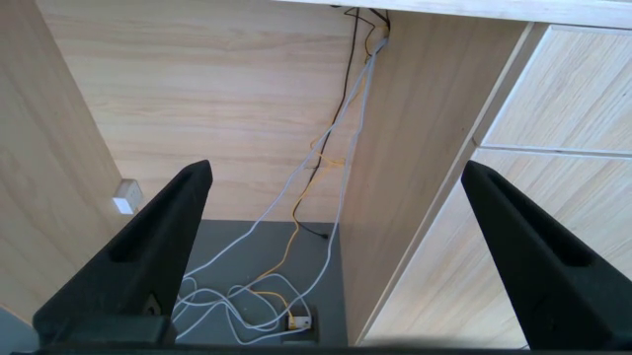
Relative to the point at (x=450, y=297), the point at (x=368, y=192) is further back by 19.7 cm.
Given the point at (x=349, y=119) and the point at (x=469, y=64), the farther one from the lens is the point at (x=349, y=119).
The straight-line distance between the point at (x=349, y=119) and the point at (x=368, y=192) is 21.9 cm.
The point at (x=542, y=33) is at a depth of 25.5 cm.
